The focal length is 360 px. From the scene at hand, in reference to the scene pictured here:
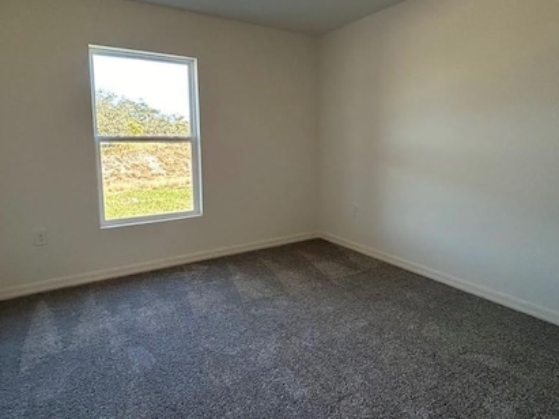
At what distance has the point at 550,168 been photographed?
2249mm

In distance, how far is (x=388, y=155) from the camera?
3440 mm

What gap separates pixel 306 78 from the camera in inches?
162

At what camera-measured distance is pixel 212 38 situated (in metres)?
3.48

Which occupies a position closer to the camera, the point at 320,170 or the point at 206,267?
the point at 206,267

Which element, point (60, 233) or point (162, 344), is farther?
point (60, 233)

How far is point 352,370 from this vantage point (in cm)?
196

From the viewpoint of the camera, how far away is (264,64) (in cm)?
381

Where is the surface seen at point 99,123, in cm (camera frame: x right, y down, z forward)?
(-155, -77, 315)

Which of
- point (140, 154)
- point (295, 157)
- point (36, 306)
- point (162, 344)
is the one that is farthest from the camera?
point (295, 157)

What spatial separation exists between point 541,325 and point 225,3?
11.5 ft

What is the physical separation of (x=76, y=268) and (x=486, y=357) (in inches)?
124

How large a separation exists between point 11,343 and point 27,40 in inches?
85.6

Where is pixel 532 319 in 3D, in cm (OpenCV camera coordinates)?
(172, 73, 240)

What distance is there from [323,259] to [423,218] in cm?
110

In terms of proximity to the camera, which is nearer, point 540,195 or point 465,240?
point 540,195

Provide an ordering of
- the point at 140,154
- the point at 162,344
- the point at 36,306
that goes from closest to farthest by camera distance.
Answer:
the point at 162,344 → the point at 36,306 → the point at 140,154

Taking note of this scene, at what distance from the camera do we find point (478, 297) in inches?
108

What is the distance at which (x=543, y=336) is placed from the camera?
2190 millimetres

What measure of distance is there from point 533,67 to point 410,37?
113cm

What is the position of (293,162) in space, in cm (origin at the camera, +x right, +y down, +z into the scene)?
(17, -57, 420)

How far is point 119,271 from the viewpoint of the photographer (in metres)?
3.40

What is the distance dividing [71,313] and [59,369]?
0.70 metres
